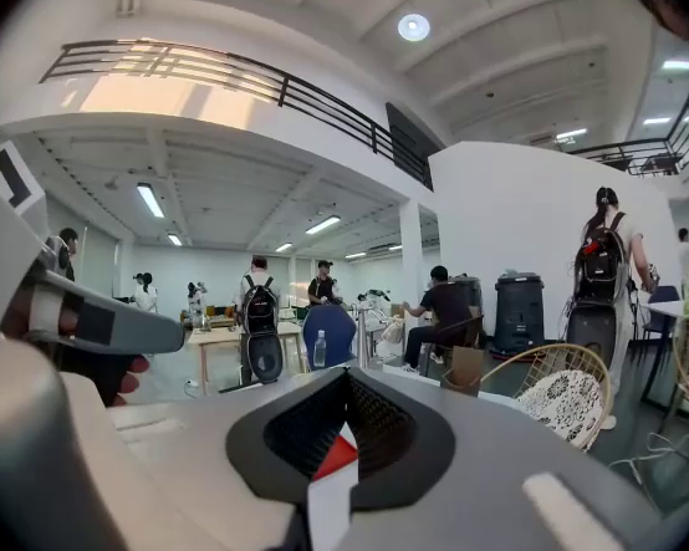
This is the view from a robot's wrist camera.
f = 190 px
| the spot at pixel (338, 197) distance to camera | 3.1 meters |
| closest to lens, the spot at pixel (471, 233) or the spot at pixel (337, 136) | the spot at pixel (337, 136) |
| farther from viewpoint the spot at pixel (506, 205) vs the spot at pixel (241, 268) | the spot at pixel (241, 268) |
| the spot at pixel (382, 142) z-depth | 2.7 meters |
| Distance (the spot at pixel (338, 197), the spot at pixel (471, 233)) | 2.3 meters |
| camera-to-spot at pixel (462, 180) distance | 2.7 meters |
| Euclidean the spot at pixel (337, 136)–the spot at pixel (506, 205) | 2.6 meters |
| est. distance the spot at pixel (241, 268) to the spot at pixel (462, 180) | 6.0 meters |
